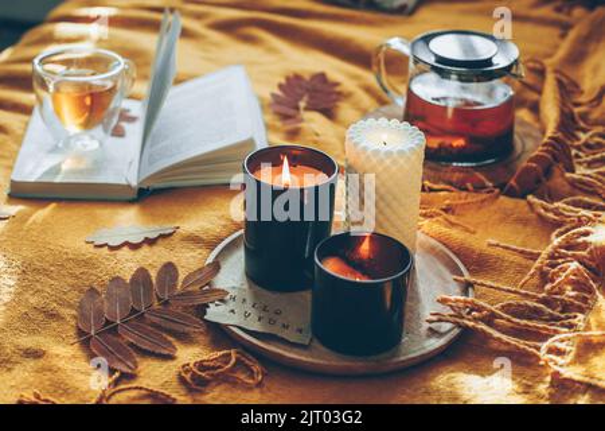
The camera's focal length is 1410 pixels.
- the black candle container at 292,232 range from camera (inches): 49.6
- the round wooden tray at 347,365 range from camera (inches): 47.4
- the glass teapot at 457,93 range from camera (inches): 59.9
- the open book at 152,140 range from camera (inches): 60.9
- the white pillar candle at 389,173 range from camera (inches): 51.3
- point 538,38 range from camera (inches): 72.7
